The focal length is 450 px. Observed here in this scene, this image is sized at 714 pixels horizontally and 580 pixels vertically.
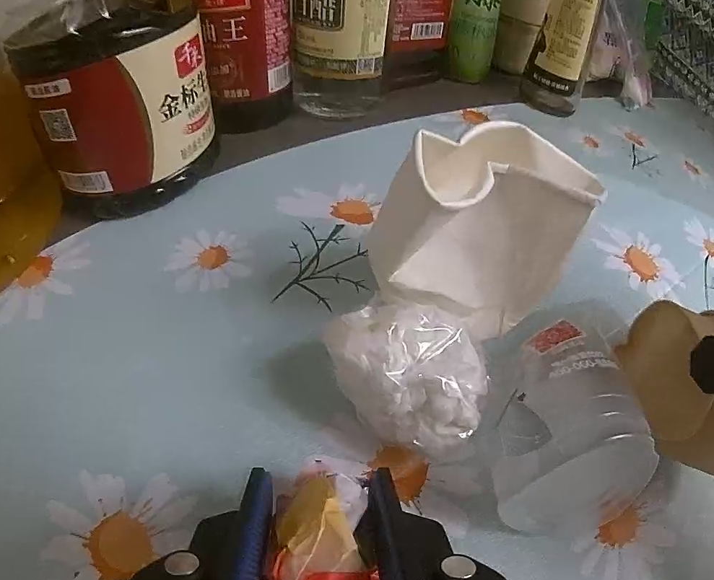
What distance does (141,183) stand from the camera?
0.209 metres

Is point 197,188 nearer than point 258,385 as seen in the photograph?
No

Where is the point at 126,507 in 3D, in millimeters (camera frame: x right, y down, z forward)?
(-84, 76, 132)

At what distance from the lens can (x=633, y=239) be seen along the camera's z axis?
251mm

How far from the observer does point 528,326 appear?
7.77 inches

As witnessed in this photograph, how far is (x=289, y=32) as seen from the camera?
241 millimetres

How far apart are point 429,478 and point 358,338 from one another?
62 millimetres

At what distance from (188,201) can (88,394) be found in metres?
0.119

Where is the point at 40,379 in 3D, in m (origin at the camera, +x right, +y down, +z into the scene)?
(-0.140, 0.034, 0.158)

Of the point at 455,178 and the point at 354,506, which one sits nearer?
the point at 354,506

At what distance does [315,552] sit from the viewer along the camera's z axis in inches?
3.37

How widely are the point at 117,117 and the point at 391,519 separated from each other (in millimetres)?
199

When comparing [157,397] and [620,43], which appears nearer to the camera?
[157,397]

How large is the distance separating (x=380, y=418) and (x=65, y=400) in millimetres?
131

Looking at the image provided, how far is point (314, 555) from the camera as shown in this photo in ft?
0.279

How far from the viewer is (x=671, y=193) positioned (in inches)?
11.83

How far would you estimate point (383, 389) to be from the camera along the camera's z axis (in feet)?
0.429
